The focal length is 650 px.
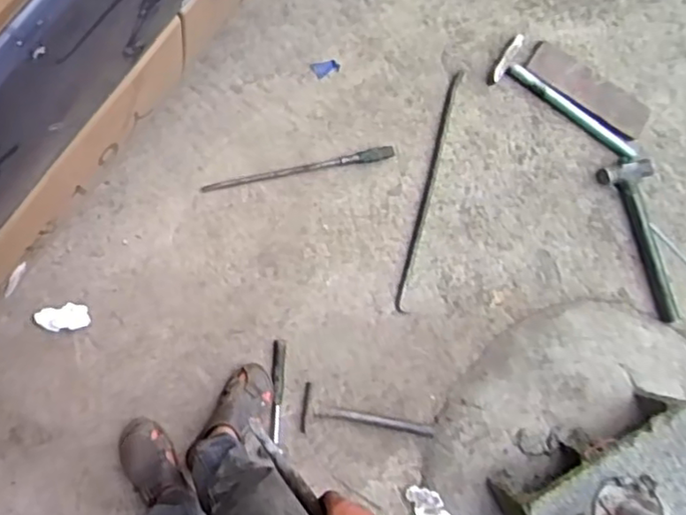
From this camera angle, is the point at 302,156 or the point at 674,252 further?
the point at 674,252

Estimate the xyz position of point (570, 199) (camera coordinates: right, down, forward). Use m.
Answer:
(0.511, -0.142, 1.603)

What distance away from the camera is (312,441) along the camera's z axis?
1462 mm

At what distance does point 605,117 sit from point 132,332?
3.840ft

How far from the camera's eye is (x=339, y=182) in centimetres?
149.2

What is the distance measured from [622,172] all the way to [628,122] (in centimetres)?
12.2

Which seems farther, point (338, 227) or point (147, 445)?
point (338, 227)

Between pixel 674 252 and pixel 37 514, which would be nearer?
pixel 37 514

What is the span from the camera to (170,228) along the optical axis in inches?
55.58

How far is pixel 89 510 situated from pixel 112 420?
182 mm

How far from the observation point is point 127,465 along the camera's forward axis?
1.361 metres

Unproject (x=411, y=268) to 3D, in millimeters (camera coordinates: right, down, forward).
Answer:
(145, 19, 1526)

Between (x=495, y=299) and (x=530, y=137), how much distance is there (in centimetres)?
38.6

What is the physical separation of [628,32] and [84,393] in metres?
1.500

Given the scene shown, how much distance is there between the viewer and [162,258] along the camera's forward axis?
141.1cm

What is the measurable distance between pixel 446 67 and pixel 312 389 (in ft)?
2.621

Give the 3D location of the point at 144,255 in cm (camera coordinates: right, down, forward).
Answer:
(-44.0, -0.3, 139.8)

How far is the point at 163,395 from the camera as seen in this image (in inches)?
55.15

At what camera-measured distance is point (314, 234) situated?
58.14 inches

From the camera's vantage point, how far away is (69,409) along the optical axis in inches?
52.91

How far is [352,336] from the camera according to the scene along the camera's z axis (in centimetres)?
148.4
